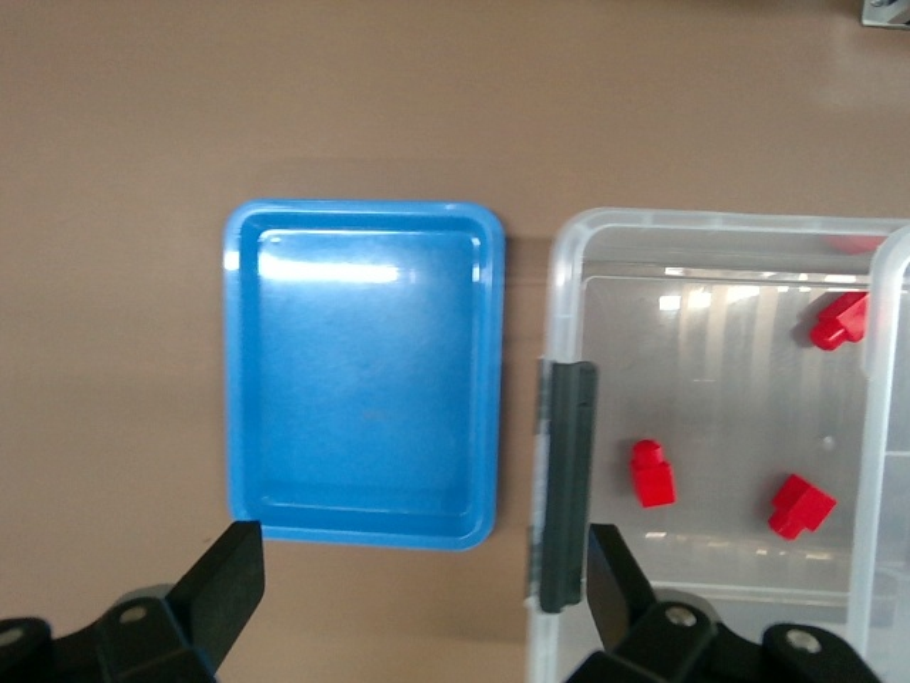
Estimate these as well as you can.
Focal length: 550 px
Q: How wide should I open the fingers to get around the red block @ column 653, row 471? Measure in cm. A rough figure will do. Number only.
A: 4
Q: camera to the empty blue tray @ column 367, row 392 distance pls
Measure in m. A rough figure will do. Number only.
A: 0.56
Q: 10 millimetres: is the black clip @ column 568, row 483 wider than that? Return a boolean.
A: True
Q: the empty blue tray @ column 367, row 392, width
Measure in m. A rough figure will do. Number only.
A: 0.27
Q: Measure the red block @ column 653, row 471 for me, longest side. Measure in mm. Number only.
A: 62
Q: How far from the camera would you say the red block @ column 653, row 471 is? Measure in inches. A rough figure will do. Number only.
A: 20
